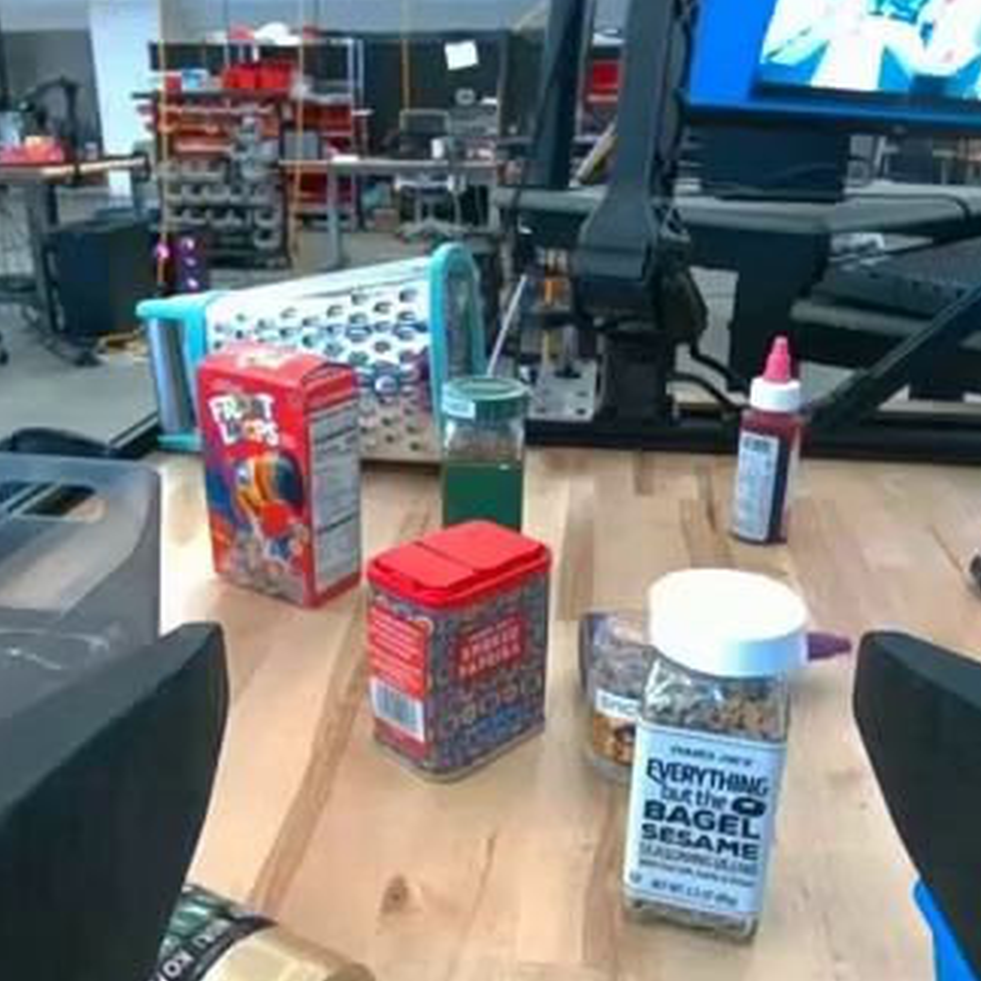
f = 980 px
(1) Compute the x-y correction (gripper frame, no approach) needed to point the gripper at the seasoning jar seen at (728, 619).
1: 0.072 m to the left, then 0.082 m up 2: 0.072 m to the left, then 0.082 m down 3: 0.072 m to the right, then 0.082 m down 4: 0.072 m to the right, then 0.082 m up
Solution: 3: 0.072 m to the right, then 0.082 m down
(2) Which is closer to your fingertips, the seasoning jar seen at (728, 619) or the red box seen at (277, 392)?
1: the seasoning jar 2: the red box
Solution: 1: the seasoning jar
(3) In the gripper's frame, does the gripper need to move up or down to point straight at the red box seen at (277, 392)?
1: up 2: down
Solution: 2: down
